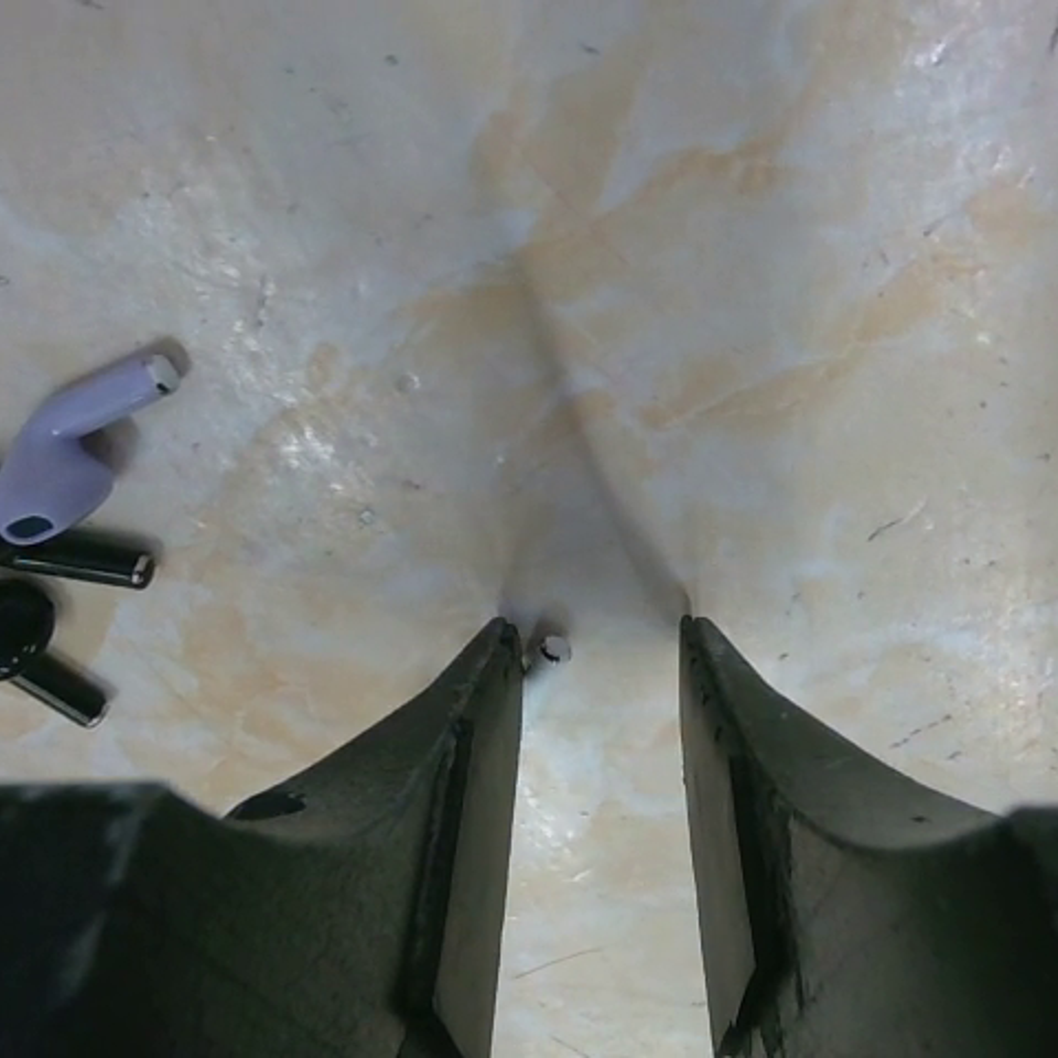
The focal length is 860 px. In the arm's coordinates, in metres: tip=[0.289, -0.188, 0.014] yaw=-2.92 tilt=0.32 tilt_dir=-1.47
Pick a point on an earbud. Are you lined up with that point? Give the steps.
Earbud: at (49, 483)
Spot straight below the gripper: (602, 630)
Error right in the picture ~ -0.075 m
Error up in the picture ~ 0.040 m
Picture right, in the arm's axes = (cos(yaw), sin(yaw)) = (cos(-2.92), sin(-2.92)) = (-0.976, -0.220)
Picture up, in the arm's axes = (-sin(yaw), cos(yaw)) = (0.220, -0.976)
Move = error right * picture right + error up * picture up = -0.075 * (-0.976, -0.220) + 0.040 * (0.220, -0.976) = (0.082, -0.023) m
Target = tip + move = (0.289, -0.188) + (0.082, -0.023) = (0.371, -0.211) m
Distance to move = sqrt(0.082**2 + (-0.023)**2) = 0.085 m
Lined up (within 0.02 m)? 0.085 >= 0.02, so no
